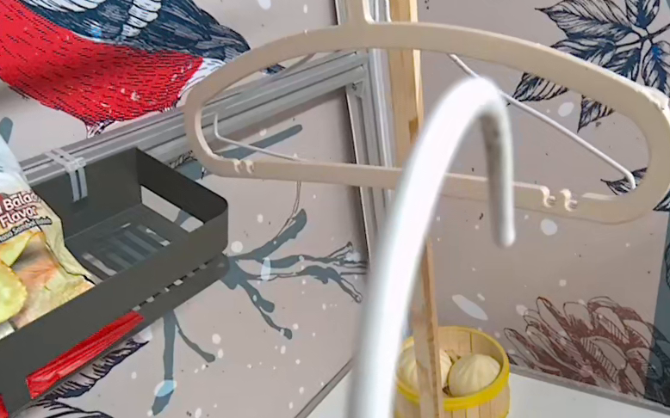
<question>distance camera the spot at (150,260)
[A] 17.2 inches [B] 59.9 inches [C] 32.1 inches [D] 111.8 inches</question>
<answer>A</answer>
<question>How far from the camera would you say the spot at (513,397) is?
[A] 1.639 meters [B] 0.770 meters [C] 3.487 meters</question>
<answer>B</answer>
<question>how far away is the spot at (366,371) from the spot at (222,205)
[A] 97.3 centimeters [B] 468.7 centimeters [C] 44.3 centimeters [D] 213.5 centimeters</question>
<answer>C</answer>
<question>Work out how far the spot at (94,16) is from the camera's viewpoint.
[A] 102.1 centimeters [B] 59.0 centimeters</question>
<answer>B</answer>
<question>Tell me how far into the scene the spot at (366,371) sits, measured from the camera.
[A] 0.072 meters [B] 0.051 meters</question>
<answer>A</answer>
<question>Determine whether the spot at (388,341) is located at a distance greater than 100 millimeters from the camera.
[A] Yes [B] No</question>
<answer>B</answer>
